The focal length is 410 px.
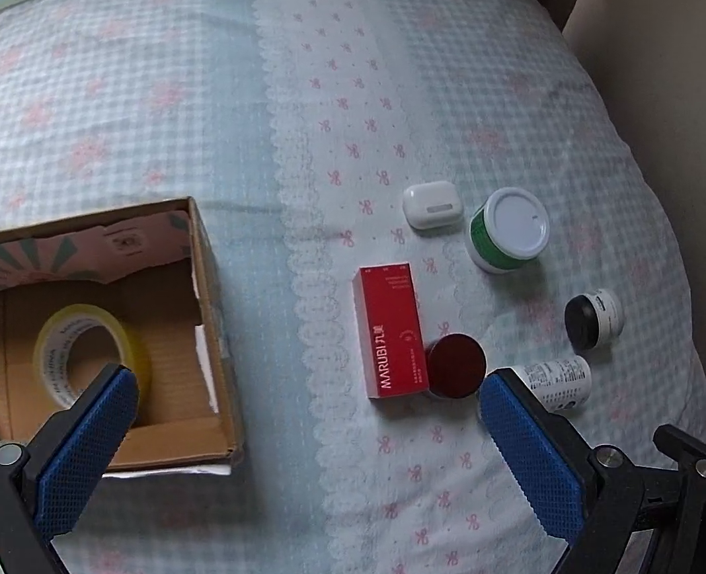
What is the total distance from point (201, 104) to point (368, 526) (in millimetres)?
433

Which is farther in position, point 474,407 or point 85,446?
point 474,407

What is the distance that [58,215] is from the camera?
0.318 m

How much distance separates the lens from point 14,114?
332mm

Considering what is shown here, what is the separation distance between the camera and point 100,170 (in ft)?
1.103

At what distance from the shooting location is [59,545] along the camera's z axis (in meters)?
0.237

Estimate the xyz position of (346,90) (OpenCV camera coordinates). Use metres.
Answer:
(-0.004, -0.212, 0.407)

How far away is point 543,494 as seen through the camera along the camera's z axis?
7.8 centimetres

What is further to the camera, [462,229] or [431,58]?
[431,58]

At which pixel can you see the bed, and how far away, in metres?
[193, 114], 0.370 metres

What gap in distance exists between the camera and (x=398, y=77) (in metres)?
0.424

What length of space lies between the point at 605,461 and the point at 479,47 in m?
0.545

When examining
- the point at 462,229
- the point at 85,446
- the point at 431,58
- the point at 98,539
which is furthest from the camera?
the point at 431,58

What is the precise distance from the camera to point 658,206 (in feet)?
1.518

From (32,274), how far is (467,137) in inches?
17.92

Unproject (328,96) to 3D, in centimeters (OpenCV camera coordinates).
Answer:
(-2.3, -20.2, 40.0)

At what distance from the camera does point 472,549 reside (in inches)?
11.77

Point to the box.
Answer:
(219, 326)

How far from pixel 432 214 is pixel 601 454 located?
12.40 inches
